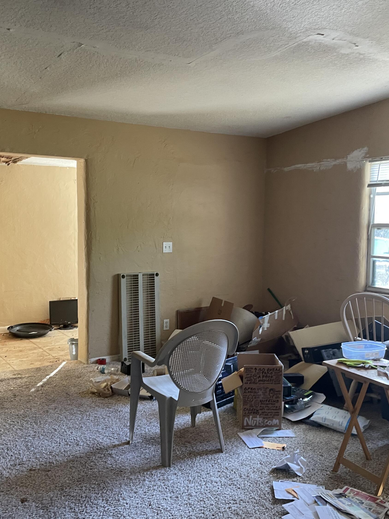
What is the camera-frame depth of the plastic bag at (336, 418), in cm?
371.3
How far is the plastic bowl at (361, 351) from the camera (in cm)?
317.0
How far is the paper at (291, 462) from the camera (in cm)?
312.0
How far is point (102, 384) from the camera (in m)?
4.34
